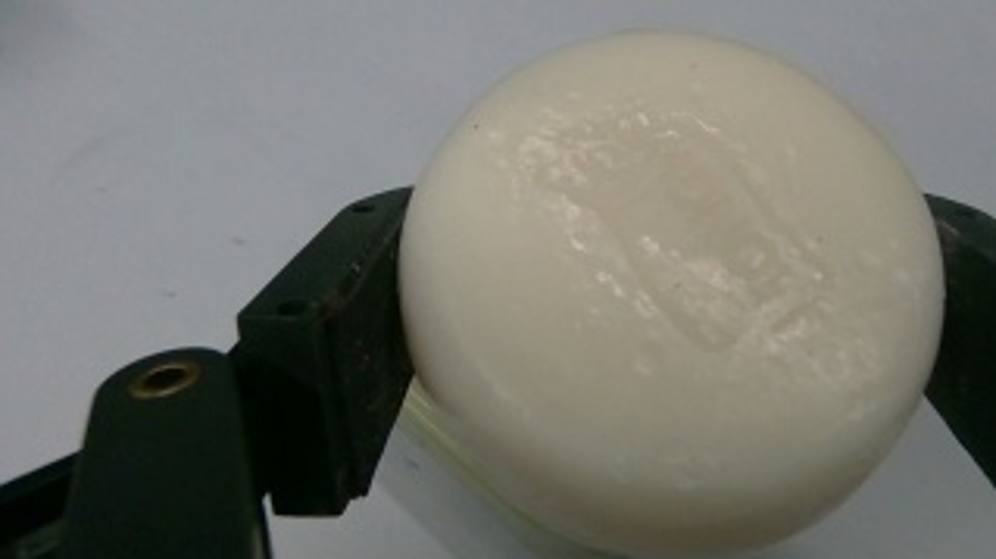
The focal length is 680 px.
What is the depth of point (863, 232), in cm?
7.3
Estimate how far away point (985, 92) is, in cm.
21.8
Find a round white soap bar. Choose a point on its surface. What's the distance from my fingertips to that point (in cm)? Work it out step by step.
Where the fingertips would meet: pixel (652, 248), depth ≈ 11.2 cm
Round white soap bar: pixel (675, 279), depth ≈ 7.0 cm
Ahead = object depth - fingertip depth = 7.0 - 11.2 = -4.2 cm
Right of the fingertips ≈ -0.1 cm
Down from the fingertips ≈ 0.1 cm
Total distance = sqrt(ahead^2 + right^2 + down^2) = sqrt((-4.2)^2 + (-0.1)^2 + 0.1^2) = 4.2 cm
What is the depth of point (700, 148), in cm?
7.6
